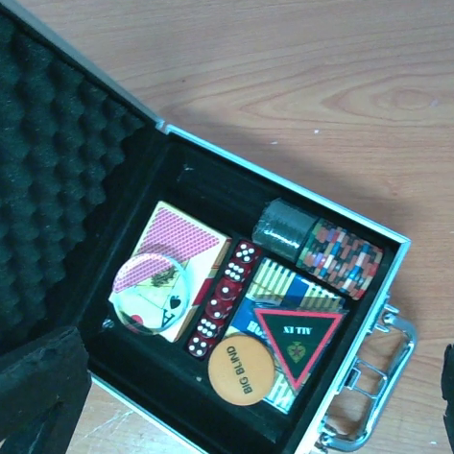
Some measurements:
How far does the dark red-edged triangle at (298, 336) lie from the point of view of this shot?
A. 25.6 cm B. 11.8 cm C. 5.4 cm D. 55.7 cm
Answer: A
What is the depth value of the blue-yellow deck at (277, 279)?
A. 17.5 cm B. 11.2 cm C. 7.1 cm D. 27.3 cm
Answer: D
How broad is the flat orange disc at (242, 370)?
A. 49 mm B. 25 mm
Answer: A
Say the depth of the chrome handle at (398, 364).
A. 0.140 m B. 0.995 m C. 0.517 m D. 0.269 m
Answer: D
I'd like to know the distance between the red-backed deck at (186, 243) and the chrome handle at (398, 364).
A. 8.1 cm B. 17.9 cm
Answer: B
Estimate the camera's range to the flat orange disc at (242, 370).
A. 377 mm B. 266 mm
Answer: B
